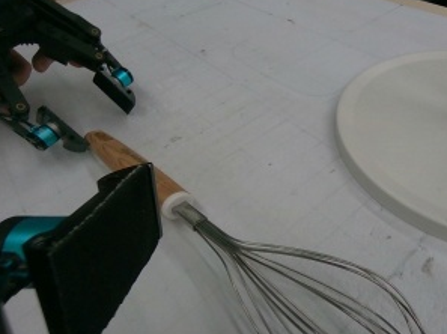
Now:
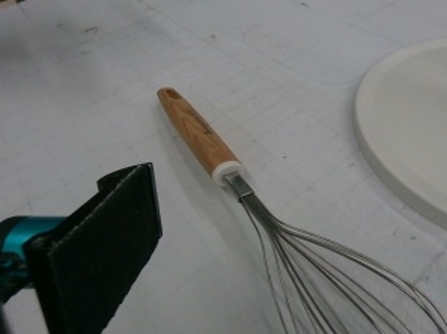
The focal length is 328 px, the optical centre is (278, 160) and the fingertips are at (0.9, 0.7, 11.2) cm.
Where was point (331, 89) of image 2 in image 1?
[315, 100]
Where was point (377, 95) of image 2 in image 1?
[357, 106]
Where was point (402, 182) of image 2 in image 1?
[379, 186]
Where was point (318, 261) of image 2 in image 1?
[285, 270]
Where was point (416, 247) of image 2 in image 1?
[391, 245]
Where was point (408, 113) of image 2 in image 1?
[386, 122]
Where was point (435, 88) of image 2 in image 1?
[411, 99]
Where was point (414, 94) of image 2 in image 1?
[392, 104]
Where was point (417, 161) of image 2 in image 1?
[394, 167]
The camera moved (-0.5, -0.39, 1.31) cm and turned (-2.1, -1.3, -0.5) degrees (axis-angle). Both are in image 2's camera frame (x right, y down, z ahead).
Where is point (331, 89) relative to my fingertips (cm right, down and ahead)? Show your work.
Same point in image 1: (315, 100)
Lens distortion: small
With the camera's turn undone = (315, 100) rotated by (2.1, 1.3, 0.5) degrees = (323, 88)
Disparity in x = 323 - 331 = -8 px, too small to triangulate
Depth: about 27.0 cm
Right of the camera = (x - centre x) * depth / focal length = (331 - 278) * 27.0 / 328 = 4.4 cm
Down from the camera = (y - centre y) * depth / focal length = (89 - 160) * 27.0 / 328 = -5.8 cm
Offset = (right, down, depth) - fingertips = (4.4, -5.8, 27.0) - (0.9, 0.7, 11.2) = (3.5, -6.5, 15.8) cm
Would the fingertips close on that exact spot? no
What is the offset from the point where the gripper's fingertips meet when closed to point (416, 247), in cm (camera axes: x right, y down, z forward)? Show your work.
Same point in image 1: (391, 245)
Lens distortion: small
With the camera's turn undone = (391, 245) rotated by (2.1, 1.3, 0.5) degrees = (398, 234)
Disparity in x = 398 - 416 = -18 px
Pixels from centre = 398 - 278 = 120 px
Depth = (focal length * move right - pixels from centre * move ahead) / disparity = (328 * (-0.5) - 120 * 1.31) / (-18) = (-164 - 157.2) / (-18) = -321.2 / (-18) = 17.8 cm
Right of the camera = (x - centre x) * depth / focal length = (416 - 278) * 17.8 / 328 = 7.5 cm
Down from the camera = (y - centre y) * depth / focal length = (247 - 160) * 17.8 / 328 = 4.7 cm
Offset = (right, down, depth) - fingertips = (7.5, 4.7, 17.8) - (0.9, 0.7, 11.2) = (6.6, 4.0, 6.6) cm
Would the fingertips close on that exact spot? no
